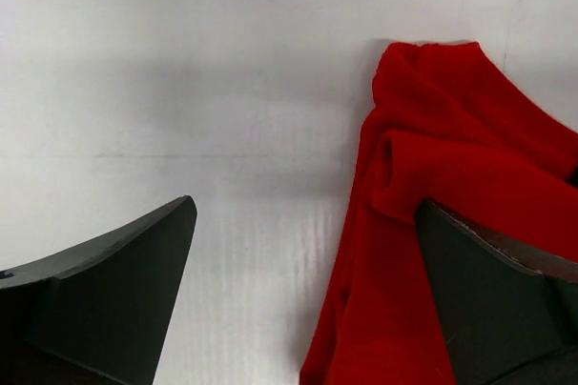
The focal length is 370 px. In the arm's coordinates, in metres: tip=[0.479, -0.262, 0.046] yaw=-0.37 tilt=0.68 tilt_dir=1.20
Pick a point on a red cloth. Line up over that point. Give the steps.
Red cloth: pixel (452, 136)
Spot straight below the gripper: (292, 185)
Gap right in the picture: about 0.068 m
Gap up in the picture: about 0.025 m
Picture right, in the arm's axes = (cos(yaw), sin(yaw)) = (cos(-0.37), sin(-0.37)) = (0.932, -0.362)
Picture up, in the arm's axes = (-sin(yaw), cos(yaw)) = (0.362, 0.932)
Move = gap right * picture right + gap up * picture up = 0.068 * (0.932, -0.362) + 0.025 * (0.362, 0.932) = (0.072, -0.001) m
Target = tip + move = (0.479, -0.262) + (0.072, -0.001) = (0.551, -0.263) m
Length of the move = sqrt(0.072^2 + (-0.001)^2) = 0.072 m
Lined up before the move (within 0.02 m)? 0.072 >= 0.02, so no
